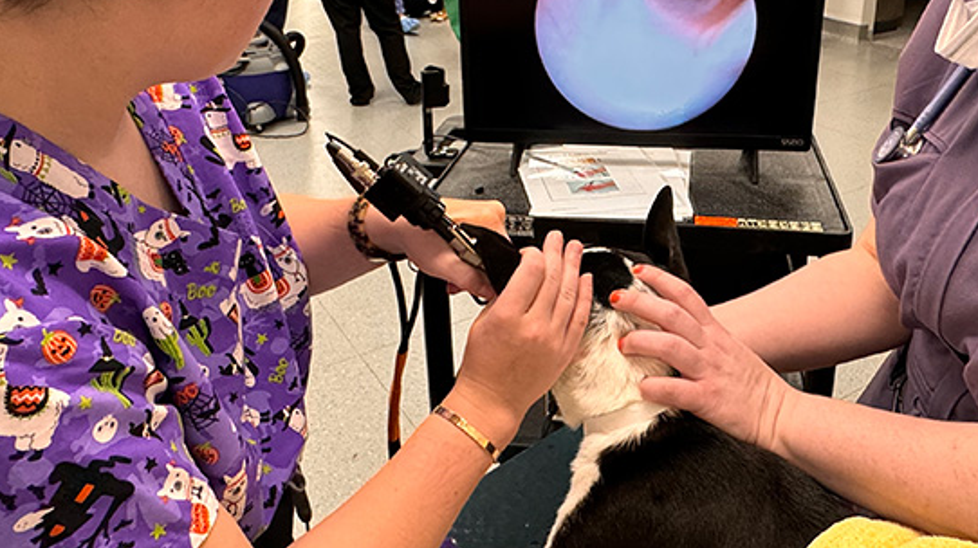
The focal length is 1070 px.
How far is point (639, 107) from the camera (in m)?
1.487
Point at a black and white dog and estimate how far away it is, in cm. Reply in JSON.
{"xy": [645, 509], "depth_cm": 91.5}
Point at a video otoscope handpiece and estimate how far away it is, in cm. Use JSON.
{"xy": [401, 195], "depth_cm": 94.2}
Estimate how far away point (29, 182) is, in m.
0.693
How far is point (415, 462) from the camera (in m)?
0.759
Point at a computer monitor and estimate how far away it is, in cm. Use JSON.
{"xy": [641, 38], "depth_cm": 146.0}
